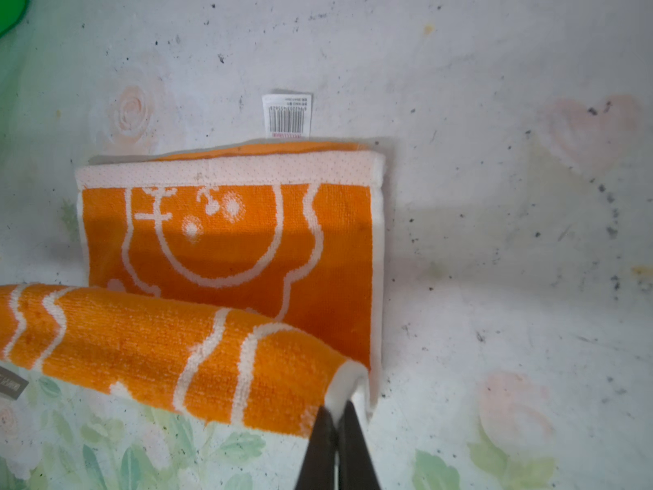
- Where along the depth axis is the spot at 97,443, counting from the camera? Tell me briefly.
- Around 262 millimeters.
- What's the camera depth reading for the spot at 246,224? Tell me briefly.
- Estimated at 176 millimeters.
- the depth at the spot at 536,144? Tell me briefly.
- Looks like 125 millimeters.
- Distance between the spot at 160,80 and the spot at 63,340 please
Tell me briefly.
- Around 167 millimeters, point to point.
